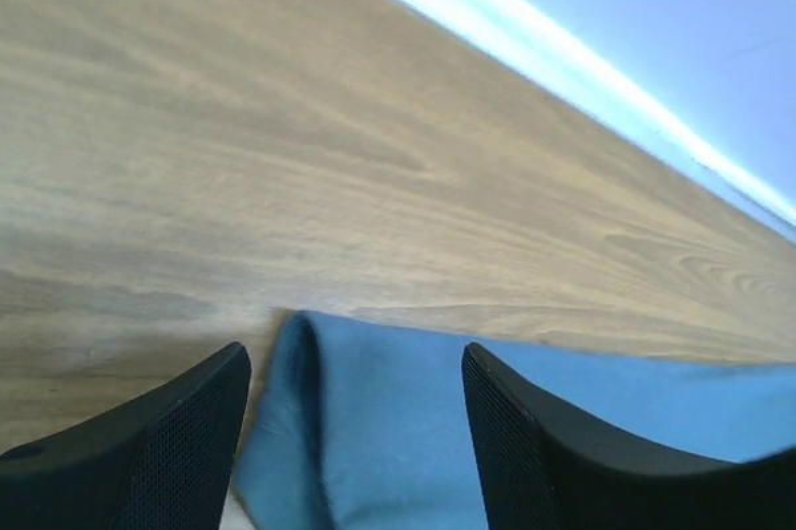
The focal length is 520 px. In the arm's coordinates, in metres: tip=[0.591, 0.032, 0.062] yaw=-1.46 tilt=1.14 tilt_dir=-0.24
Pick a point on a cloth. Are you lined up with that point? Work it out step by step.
Cloth: at (358, 482)
Where the gripper would land, going straight down: (279, 350)
Offset right in the picture ≈ 0.036 m
Offset up in the picture ≈ -0.052 m
Picture right, in the arm's axes = (cos(yaw), sin(yaw)) = (cos(-1.46), sin(-1.46)) = (0.111, -0.994)
Picture up, in the arm's axes = (-sin(yaw), cos(yaw)) = (0.994, 0.111)
Move = offset right × picture right + offset up × picture up = 0.036 × (0.111, -0.994) + (-0.052) × (0.994, 0.111) = (-0.048, -0.042) m
Goal = tip + move = (0.591, 0.032) + (-0.048, -0.042) = (0.543, -0.010) m
Length of the move = √((-0.048)² + (-0.042)²) = 0.064 m
Lined up (within 0.02 m)? 0.064 ≥ 0.02, so no
